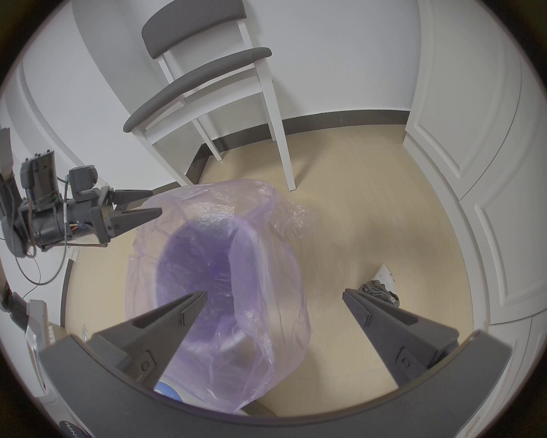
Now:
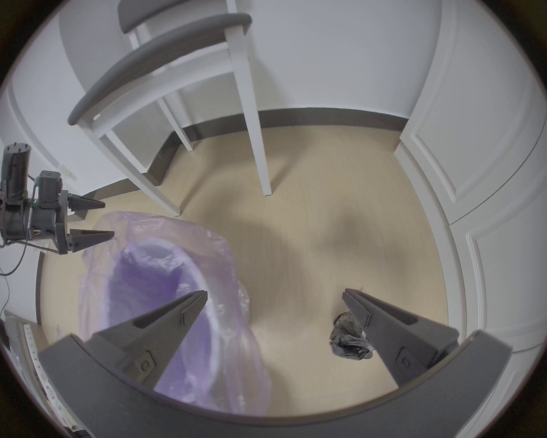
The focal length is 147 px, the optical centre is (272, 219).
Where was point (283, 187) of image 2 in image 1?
[305, 183]
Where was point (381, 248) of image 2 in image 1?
[397, 229]
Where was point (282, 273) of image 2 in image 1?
[310, 254]
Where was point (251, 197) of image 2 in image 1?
[279, 194]
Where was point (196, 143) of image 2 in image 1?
[224, 153]
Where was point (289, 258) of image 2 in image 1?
[315, 241]
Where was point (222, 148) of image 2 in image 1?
[248, 156]
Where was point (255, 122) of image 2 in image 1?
[281, 129]
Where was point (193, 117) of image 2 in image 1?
[220, 131]
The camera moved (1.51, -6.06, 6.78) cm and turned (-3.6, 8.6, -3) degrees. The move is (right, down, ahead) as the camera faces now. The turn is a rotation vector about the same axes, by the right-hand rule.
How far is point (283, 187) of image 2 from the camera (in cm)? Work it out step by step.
Match in image 1: (305, 183)
Lens distortion: small
With the camera's turn undone = (305, 183) rotated by (3.6, -8.6, 3) degrees = (285, 175)
Shift in y = 175 - 187 = -12 px
Pixels from centre = 175 - 219 = -44 px
Depth = (focal length * move down - pixels from centre * move ahead) / shift = (147 * (-6.06) - (-44) * 6.78) / (-12) = (-890.82 - (-298.32)) / (-12) = -592.5 / (-12) = 49.4 cm
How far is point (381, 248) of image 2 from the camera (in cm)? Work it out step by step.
Match in image 1: (397, 229)
Lens distortion: too large to triangulate
Depth: about 36.7 cm
